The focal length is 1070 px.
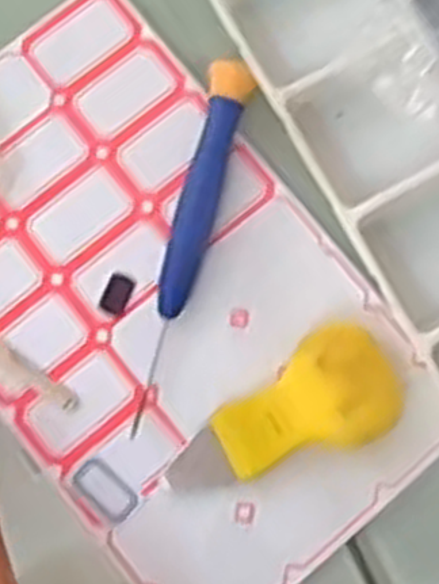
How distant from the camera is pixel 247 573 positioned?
0.350 m

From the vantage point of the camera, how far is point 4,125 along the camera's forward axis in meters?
0.367

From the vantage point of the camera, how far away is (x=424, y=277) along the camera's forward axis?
0.356 meters

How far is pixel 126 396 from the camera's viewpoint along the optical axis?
358 mm

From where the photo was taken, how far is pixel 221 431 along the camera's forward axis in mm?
346

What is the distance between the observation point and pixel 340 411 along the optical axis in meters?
0.341

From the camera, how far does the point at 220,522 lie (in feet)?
1.154

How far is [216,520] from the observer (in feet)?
1.154

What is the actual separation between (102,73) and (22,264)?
71 millimetres

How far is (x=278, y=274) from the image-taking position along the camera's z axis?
362 millimetres

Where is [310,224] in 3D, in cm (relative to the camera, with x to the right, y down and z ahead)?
(3.1, -2.3, 36.5)

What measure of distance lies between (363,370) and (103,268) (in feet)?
0.303

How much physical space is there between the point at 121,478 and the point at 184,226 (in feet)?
0.273

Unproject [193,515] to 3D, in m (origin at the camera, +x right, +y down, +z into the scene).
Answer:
(-0.008, 0.071, 0.352)

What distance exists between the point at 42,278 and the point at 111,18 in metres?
0.094

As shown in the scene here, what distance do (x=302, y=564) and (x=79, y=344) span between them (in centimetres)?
10.1

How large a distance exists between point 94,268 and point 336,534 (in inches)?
4.60

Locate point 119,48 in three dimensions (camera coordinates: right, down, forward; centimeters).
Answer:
(-3.5, -8.5, 37.0)
